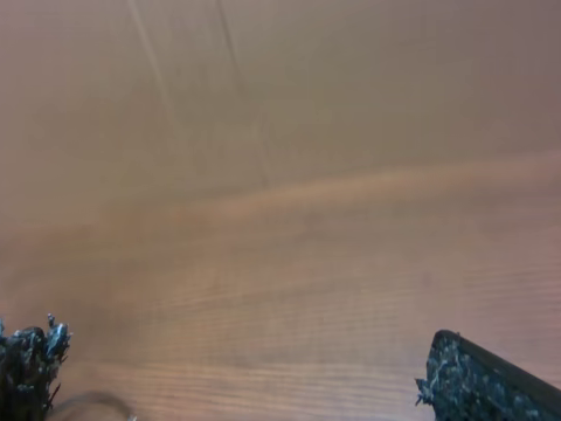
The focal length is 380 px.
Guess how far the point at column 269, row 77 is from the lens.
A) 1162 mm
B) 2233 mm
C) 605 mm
C) 605 mm
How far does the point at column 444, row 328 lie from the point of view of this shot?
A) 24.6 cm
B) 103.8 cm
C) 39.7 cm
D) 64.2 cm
C) 39.7 cm
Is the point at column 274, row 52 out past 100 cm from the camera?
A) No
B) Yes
A) No
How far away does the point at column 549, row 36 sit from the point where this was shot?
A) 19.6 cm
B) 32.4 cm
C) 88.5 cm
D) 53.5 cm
D) 53.5 cm
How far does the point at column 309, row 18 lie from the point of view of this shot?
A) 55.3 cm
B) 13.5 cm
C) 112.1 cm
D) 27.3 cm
A) 55.3 cm
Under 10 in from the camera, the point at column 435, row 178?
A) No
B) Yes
A) No
